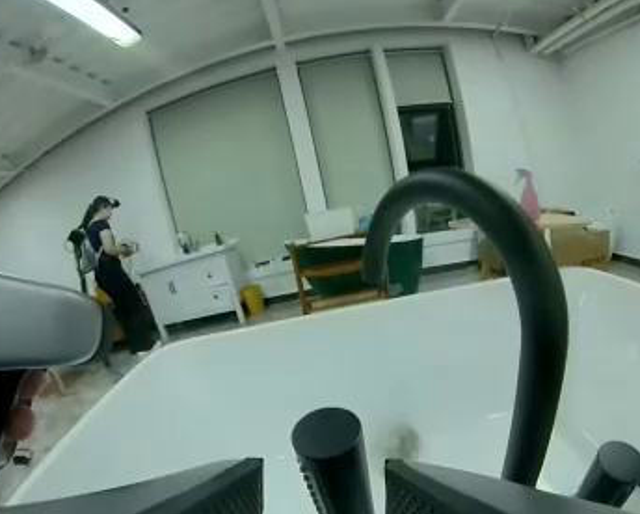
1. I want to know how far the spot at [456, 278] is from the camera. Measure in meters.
Approximately 2.728 meters
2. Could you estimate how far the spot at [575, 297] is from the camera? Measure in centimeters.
Approximately 71.5 centimeters
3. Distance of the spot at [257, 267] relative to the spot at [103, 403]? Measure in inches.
Approximately 100.5 inches
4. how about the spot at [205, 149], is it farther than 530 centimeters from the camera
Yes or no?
No
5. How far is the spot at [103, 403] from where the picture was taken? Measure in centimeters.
Approximately 50.4 centimeters
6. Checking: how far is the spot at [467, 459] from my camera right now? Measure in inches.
Approximately 23.8 inches
